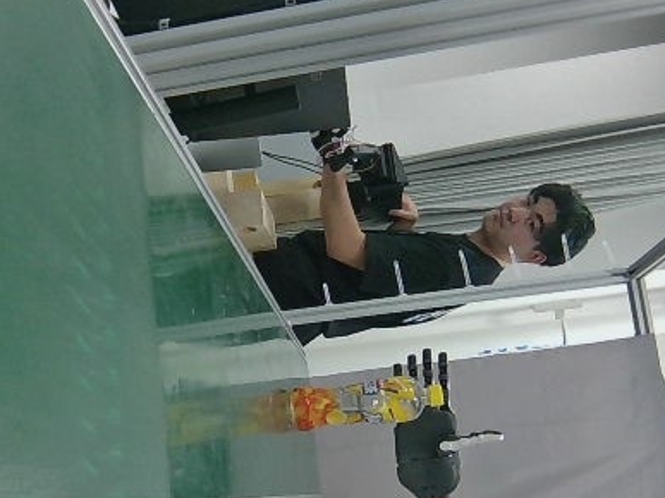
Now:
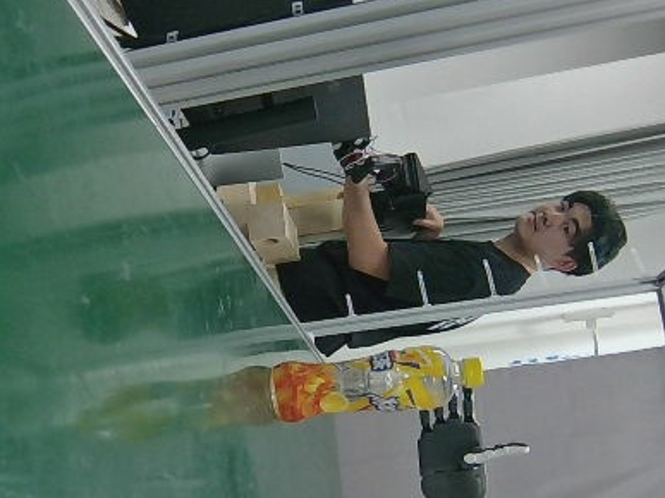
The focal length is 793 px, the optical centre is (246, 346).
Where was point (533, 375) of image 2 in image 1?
[505, 364]
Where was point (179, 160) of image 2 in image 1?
[174, 147]
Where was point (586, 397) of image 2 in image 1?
[558, 386]
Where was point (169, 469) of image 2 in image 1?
[169, 455]
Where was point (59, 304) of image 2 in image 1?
[73, 292]
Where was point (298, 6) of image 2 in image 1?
out of view
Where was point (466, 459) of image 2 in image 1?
[442, 446]
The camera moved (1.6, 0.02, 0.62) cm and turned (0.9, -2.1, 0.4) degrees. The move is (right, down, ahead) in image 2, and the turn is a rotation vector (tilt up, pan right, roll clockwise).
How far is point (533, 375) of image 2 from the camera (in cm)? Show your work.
In image 1: (505, 364)
Lens distortion: small
Corrected for the turn = (505, 364) rotated by (-0.9, 2.1, -0.4) degrees = (538, 375)
Parallax in x = 538 - 533 = 5 px, too small to triangulate
Depth ~ 169.0 cm
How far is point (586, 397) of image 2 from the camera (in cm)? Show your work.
In image 1: (558, 386)
Lens distortion: small
Corrected for the turn = (558, 386) rotated by (-0.9, 2.1, -0.4) degrees = (593, 397)
Parallax in x = 593 - 586 = 7 px, too small to triangulate
Depth ~ 166.0 cm
